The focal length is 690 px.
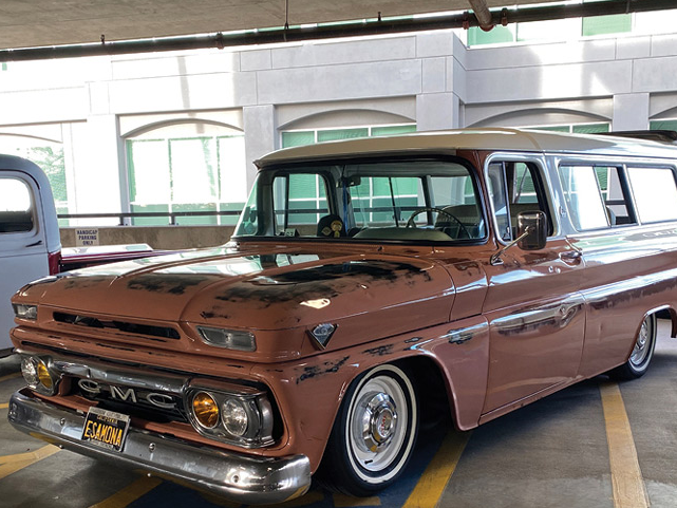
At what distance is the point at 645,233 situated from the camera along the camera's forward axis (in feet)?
17.9

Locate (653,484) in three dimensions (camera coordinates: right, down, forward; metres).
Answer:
(1.70, 1.24, 3.67)

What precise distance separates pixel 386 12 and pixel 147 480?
688 centimetres

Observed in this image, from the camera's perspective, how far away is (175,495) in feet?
12.1

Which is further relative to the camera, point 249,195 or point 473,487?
point 249,195

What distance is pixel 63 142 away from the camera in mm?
20046

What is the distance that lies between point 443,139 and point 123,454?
2514 mm

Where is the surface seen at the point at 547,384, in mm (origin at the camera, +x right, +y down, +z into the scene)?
(1349, 845, 4402)

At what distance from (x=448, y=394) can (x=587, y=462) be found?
108 cm

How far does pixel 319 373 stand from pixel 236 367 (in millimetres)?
354

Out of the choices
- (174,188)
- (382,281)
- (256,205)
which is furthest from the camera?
(174,188)

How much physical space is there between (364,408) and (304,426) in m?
0.54

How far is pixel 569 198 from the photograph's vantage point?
185 inches

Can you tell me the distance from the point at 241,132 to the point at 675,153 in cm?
1390

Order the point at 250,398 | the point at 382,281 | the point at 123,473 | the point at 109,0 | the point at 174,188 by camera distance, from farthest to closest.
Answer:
the point at 174,188
the point at 109,0
the point at 123,473
the point at 382,281
the point at 250,398

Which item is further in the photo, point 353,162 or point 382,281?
point 353,162

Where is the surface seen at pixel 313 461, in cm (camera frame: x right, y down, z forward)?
(-11, 90, 298)

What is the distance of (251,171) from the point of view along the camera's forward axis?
18396 mm

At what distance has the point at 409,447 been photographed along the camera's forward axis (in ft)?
12.1

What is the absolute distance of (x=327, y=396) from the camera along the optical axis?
298 cm

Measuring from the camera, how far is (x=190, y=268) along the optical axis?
3.62 m

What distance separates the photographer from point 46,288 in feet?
11.9

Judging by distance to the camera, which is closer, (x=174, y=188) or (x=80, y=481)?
(x=80, y=481)
